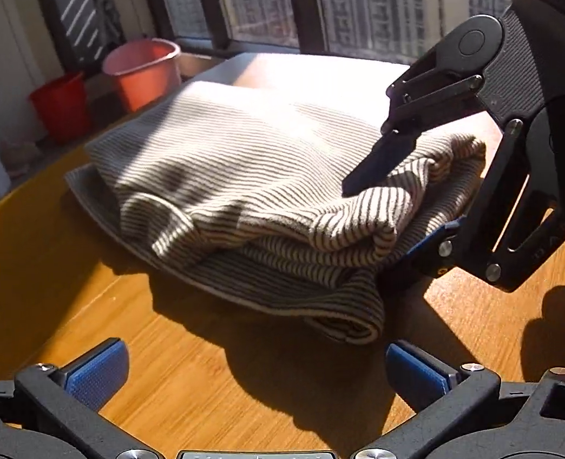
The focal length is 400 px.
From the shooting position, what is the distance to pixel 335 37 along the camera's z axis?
136.9cm

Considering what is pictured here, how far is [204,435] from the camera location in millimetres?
152

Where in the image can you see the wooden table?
[38,266]

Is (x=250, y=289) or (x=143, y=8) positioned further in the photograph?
(x=143, y=8)

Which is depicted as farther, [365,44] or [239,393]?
[365,44]

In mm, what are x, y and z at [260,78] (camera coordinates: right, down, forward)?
(-26, -186, 473)

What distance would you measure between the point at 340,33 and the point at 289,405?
144.1cm

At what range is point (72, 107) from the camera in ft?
6.04

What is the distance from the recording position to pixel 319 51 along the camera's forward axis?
137.1 cm

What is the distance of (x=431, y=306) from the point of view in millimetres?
215

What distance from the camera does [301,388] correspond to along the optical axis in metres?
0.17

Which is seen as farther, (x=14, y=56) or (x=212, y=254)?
(x=14, y=56)

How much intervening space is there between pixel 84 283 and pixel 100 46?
7.664 feet

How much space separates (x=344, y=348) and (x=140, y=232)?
0.14 metres

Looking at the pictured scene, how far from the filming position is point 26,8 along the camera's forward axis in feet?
5.49

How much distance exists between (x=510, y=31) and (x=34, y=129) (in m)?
2.37

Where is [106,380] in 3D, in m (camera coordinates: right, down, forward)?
(-0.052, 0.046, 0.108)

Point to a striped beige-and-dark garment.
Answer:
(255, 190)

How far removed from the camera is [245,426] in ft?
0.51
